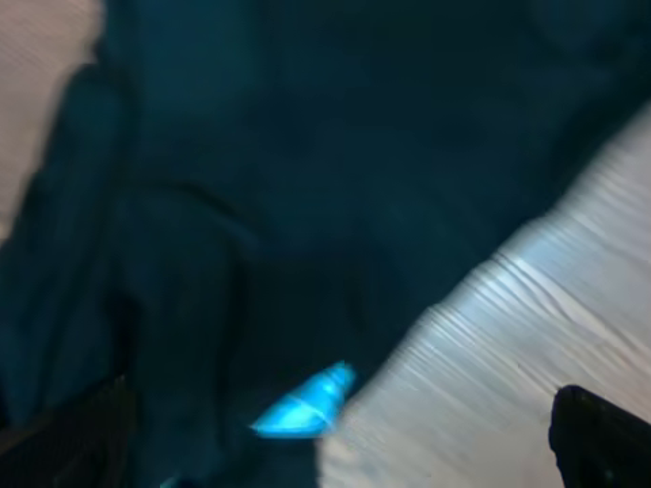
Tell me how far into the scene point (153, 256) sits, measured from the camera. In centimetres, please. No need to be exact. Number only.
25
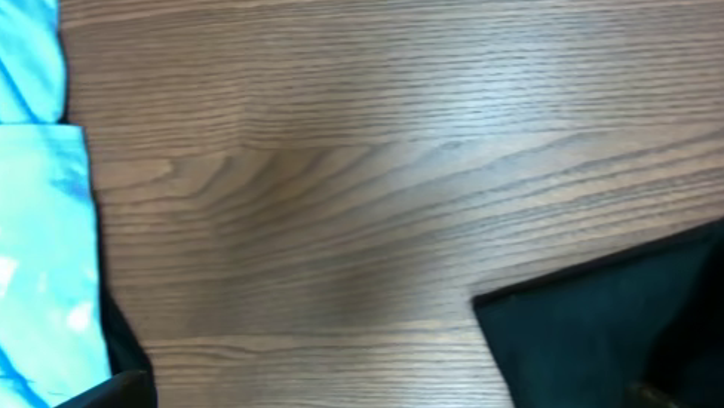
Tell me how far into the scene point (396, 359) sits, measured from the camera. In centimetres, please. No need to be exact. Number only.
33
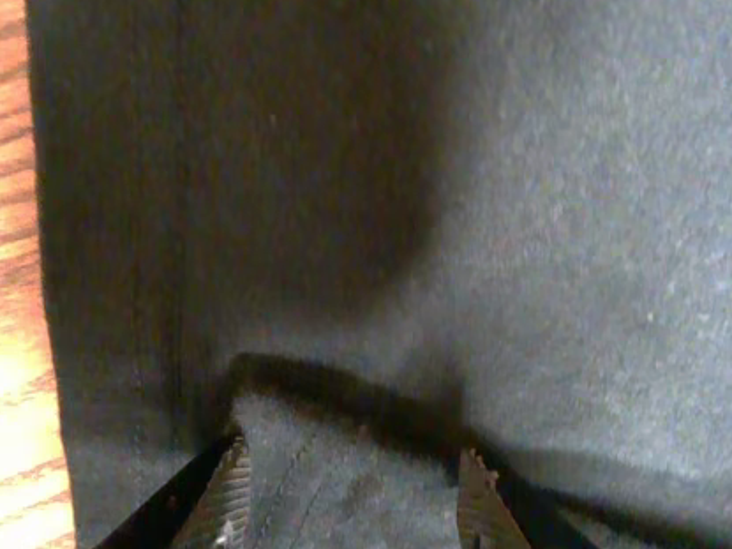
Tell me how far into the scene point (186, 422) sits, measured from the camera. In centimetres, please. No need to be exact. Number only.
10
